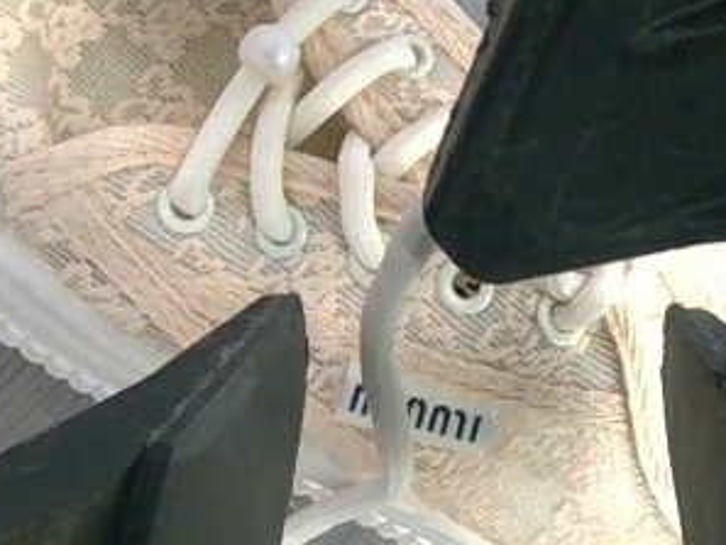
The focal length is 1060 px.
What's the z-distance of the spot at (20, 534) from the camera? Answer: Around 3.0 inches.
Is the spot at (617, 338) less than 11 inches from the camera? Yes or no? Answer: Yes.
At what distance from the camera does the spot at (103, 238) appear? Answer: Close to 6.8 inches.
